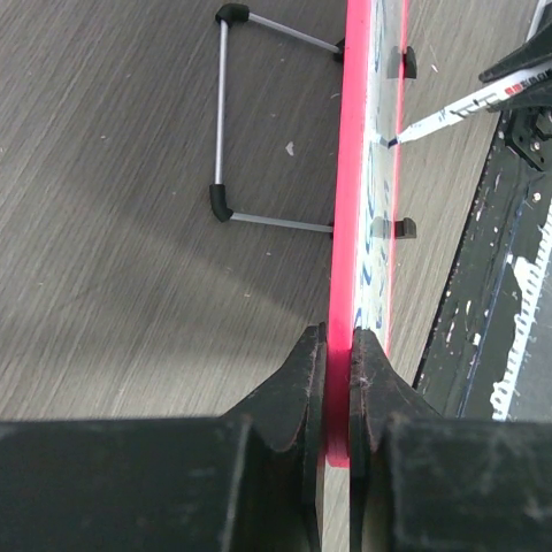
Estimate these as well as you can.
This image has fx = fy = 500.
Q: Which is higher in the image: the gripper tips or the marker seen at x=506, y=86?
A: The marker seen at x=506, y=86
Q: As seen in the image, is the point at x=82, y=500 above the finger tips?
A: No
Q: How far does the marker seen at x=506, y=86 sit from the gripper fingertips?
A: Roughly 181 mm
